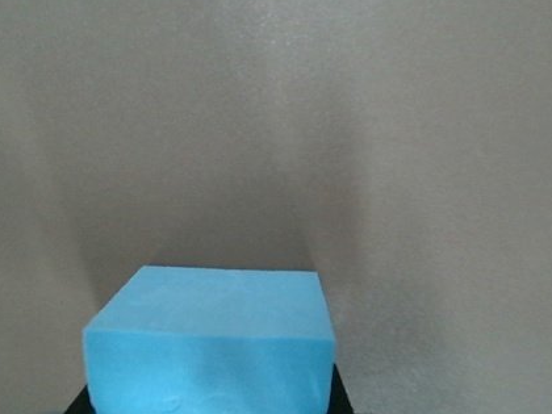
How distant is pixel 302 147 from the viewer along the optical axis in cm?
17.0

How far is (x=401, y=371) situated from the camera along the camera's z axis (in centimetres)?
18.1

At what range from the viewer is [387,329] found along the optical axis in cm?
17.9

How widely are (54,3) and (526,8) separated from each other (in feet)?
0.495

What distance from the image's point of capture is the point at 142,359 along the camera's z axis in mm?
119

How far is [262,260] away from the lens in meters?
0.176

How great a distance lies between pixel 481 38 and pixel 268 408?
12.8cm

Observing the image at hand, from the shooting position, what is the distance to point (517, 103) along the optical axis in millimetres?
167

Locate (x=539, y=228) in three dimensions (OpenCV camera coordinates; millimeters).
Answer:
(87, 7, 173)

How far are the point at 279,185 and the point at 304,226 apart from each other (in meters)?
0.016

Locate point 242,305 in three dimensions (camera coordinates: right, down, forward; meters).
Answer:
(-0.009, 0.027, 0.140)

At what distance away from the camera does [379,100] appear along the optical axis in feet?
0.549

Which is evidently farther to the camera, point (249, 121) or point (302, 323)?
point (249, 121)

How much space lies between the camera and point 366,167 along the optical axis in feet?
0.561

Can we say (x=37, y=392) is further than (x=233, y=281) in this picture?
Yes

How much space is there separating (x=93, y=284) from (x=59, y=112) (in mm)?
61

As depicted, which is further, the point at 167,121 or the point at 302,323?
the point at 167,121

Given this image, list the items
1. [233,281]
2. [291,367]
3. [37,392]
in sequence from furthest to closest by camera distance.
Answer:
1. [37,392]
2. [233,281]
3. [291,367]

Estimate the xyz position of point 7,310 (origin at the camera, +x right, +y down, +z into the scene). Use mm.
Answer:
(-99, 38, 181)

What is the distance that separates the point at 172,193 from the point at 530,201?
11.9 cm

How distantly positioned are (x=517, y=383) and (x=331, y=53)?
13.1 centimetres

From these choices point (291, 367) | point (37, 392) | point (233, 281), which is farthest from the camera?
point (37, 392)

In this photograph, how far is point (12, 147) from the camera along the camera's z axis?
0.563 ft
